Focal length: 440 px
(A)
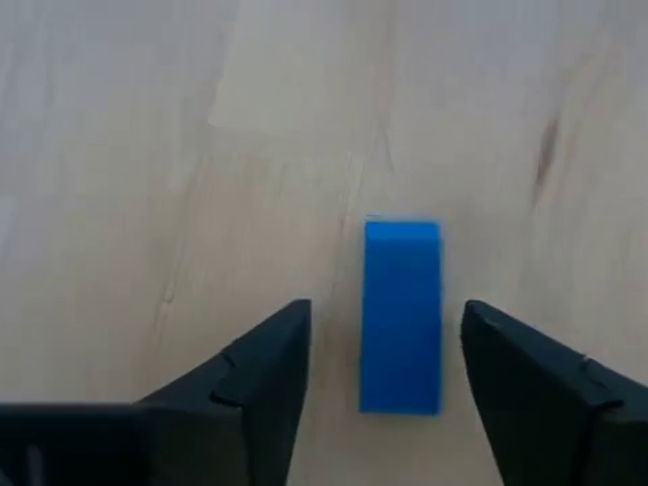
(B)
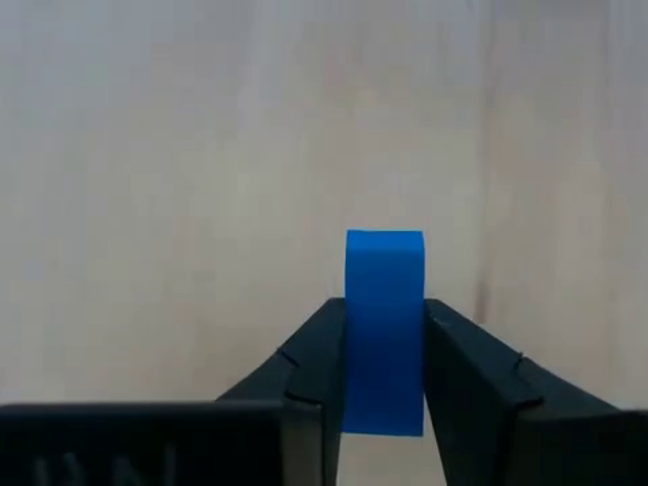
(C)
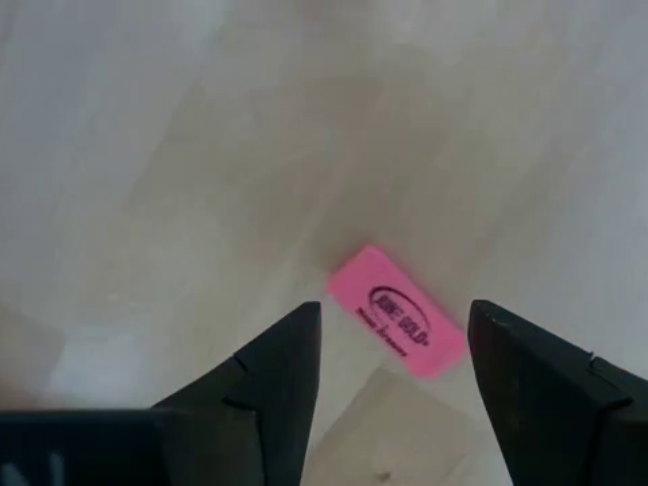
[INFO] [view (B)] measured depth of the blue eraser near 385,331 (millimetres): 101
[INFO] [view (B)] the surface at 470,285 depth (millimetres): 146
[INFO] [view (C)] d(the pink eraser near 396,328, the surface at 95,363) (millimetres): 100
